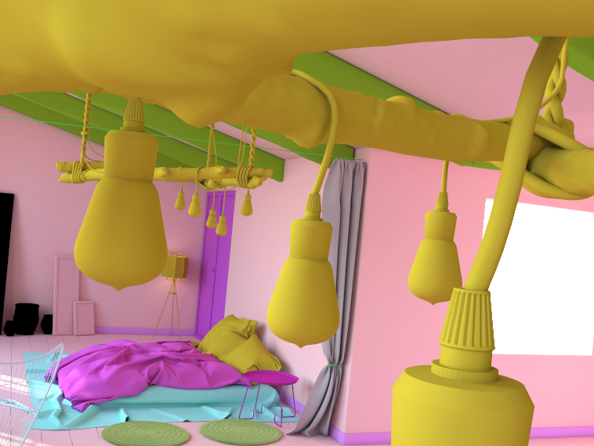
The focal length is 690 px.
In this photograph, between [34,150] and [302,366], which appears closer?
[302,366]

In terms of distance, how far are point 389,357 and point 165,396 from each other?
2.48 m

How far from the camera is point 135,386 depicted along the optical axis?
290 inches

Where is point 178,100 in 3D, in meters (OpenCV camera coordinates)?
(-0.06, -0.06, 0.37)

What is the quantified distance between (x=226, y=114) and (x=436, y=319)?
22.9ft

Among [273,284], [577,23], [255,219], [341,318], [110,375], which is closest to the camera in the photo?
[577,23]

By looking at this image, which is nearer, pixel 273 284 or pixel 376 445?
pixel 376 445

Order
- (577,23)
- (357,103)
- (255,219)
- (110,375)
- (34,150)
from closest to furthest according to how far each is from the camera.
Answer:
(577,23)
(357,103)
(110,375)
(255,219)
(34,150)

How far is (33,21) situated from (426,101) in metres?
4.84

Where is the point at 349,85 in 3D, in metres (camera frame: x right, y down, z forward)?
(0.36, -0.95, 4.80)

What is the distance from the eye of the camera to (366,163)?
6855mm

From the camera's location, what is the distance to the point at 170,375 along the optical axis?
767cm

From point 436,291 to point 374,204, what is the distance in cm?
558

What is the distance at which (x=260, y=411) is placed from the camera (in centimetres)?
765

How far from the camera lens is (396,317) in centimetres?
694

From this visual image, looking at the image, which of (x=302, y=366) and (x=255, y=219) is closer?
(x=302, y=366)

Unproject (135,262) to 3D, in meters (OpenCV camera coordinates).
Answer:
(-0.17, 0.04, 0.74)

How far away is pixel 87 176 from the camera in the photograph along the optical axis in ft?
19.5

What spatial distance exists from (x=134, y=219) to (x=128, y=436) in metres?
6.08

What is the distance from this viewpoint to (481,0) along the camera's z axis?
0.25 m

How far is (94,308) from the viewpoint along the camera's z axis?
460 inches

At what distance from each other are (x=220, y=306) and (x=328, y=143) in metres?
10.3

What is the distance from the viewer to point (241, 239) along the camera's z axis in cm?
1032
